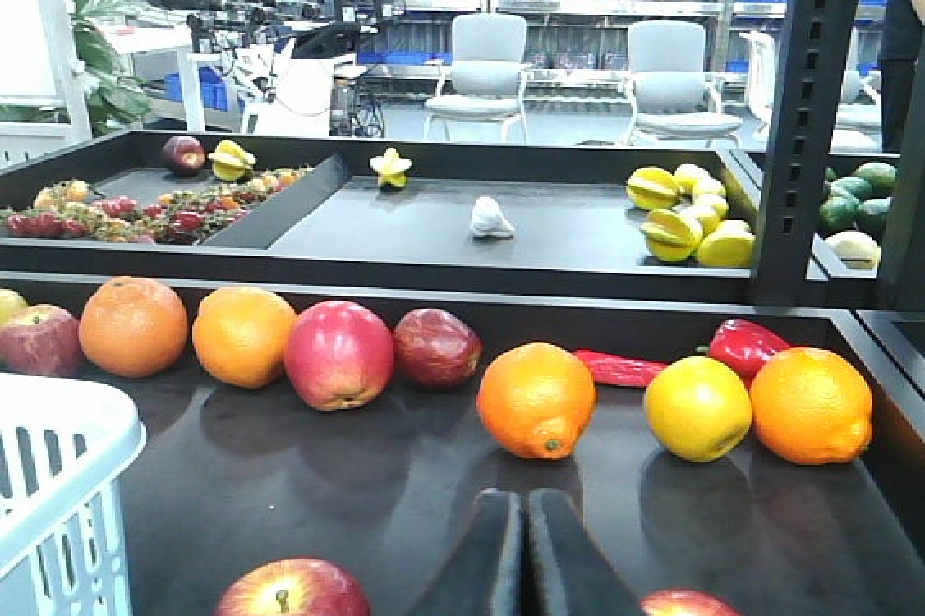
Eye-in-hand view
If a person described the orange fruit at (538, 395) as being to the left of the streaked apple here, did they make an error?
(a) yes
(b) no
a
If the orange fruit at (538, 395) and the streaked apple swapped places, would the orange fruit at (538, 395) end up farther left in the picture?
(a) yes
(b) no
a
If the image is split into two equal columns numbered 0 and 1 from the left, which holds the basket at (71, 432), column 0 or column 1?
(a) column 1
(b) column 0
b
